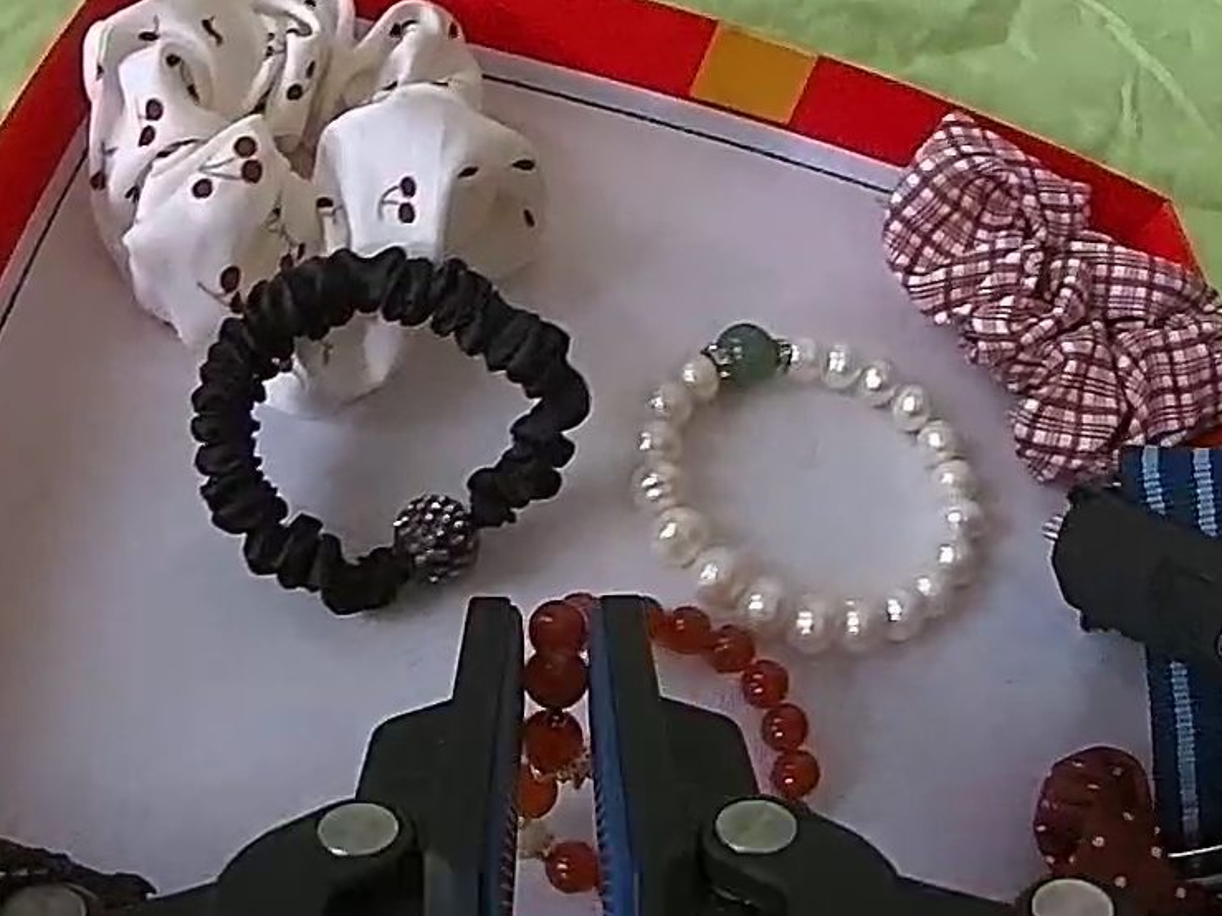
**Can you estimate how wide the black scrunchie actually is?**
Roughly 5.3 cm

